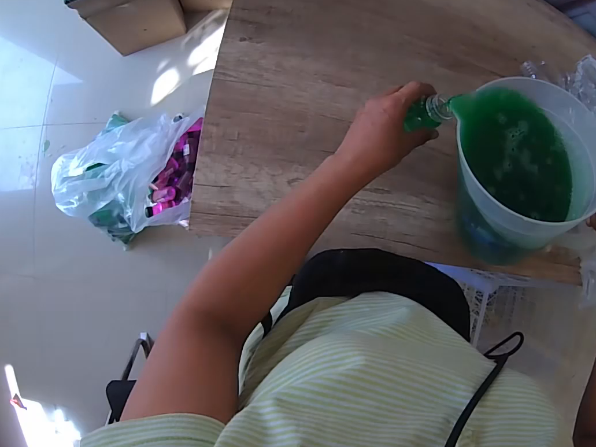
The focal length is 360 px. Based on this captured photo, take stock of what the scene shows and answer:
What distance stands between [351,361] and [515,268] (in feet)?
1.62

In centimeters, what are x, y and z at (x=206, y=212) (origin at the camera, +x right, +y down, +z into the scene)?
(-12.9, -1.8, 49.4)

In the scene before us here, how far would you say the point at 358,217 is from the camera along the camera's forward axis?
515mm

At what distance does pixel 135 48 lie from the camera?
105.7cm

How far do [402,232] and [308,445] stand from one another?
1.367ft

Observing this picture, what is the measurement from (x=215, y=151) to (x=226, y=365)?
1.021ft

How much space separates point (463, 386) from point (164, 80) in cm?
127.0

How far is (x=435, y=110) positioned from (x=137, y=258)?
1.13 metres

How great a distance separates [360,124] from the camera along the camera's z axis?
35.5 cm

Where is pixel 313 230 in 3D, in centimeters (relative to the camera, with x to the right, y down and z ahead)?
(1.4, 0.7, 33.2)

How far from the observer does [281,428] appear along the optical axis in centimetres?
16.1

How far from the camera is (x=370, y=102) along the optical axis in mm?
360

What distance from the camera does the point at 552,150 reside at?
0.35m

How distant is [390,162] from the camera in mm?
358

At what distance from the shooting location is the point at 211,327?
0.860ft

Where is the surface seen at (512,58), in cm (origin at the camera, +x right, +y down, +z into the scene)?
(37.5, -32.0, 51.6)

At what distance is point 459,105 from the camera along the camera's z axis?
13.13 inches
